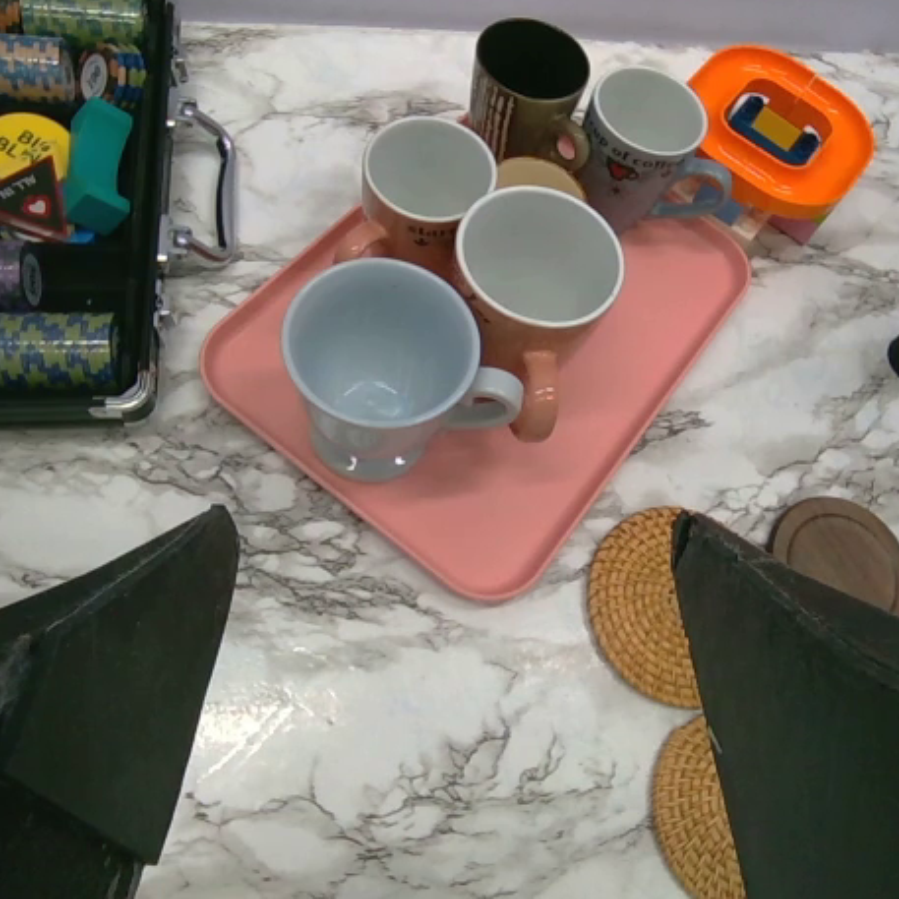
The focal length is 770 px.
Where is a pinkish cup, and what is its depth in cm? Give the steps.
Pixel: (539, 270)
Opposite edges: (481, 328), (624, 278)
Size in pixels = √((624 - 481)² + (328 - 278)²) = 151 px
Physical size ≈ 7.3 cm
Distance = focal length × physical size / size in pixels = 770 × 7.3 / 151 = 37.2 cm
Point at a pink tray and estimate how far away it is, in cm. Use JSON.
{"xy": [608, 437], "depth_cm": 44.7}
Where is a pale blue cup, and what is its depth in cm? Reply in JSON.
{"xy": [378, 364], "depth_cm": 39.7}
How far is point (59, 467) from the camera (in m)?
0.386
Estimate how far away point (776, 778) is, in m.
0.100
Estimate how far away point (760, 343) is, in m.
0.500
